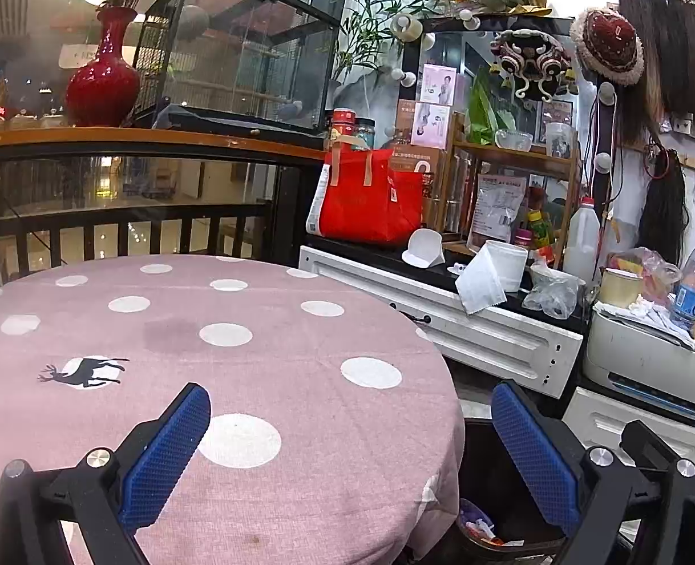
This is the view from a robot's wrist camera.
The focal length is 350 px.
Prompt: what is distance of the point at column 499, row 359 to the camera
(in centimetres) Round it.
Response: 69 centimetres or so.

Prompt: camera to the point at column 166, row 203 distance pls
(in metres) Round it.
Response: The point at column 166, row 203 sits about 1.28 metres away.

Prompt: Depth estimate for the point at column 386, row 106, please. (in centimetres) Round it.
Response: It's about 125 centimetres away.

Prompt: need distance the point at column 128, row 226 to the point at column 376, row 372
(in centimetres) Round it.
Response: It's about 119 centimetres.

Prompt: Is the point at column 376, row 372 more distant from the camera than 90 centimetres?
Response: No

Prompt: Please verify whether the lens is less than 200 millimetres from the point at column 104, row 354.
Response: No

